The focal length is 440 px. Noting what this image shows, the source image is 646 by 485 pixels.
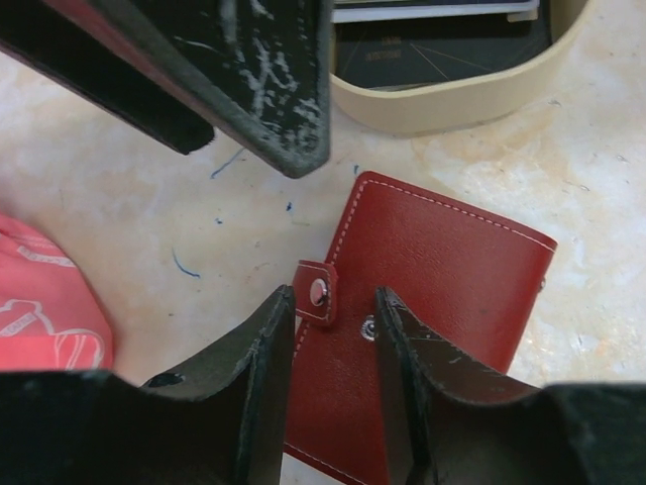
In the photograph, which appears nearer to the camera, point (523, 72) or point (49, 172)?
point (523, 72)

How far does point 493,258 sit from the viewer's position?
5.84 inches

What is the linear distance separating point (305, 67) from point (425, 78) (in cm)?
10.8

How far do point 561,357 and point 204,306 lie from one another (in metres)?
0.15

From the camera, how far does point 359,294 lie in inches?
5.97

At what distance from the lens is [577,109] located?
0.557 ft

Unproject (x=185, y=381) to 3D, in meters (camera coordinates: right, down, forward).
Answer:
(-0.023, 0.023, 0.073)

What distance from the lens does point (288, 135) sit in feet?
0.28

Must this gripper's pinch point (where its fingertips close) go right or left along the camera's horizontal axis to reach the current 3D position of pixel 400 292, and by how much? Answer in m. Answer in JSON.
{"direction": "right", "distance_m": 0.023}

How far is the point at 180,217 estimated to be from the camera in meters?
0.21

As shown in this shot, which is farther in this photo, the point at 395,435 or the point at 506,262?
the point at 506,262

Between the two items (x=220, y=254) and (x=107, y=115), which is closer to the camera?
(x=220, y=254)

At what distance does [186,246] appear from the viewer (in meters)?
0.21

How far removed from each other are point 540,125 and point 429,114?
50 millimetres

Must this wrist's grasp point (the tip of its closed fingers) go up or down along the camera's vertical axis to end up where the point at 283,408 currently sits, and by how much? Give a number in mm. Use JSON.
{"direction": "down", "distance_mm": 24}

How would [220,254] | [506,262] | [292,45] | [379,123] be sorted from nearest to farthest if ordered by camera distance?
[292,45] → [506,262] → [379,123] → [220,254]

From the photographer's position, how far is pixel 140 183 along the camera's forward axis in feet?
0.73

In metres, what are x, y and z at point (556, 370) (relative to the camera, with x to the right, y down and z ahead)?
(0.087, 0.048, 0.159)

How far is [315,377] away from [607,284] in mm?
113

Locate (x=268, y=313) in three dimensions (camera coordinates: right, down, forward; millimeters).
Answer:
(-14, 19, 117)

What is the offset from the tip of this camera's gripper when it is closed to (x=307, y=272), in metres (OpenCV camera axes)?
(-0.009, -0.009, 0.009)

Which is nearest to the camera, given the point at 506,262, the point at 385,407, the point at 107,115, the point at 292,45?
the point at 292,45

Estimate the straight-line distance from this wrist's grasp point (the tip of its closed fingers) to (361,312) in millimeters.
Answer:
13

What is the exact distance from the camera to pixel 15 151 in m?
0.25

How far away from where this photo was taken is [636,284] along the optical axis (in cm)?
15.6

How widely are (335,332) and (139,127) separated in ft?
0.30

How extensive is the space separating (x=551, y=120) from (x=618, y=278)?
6.6 cm
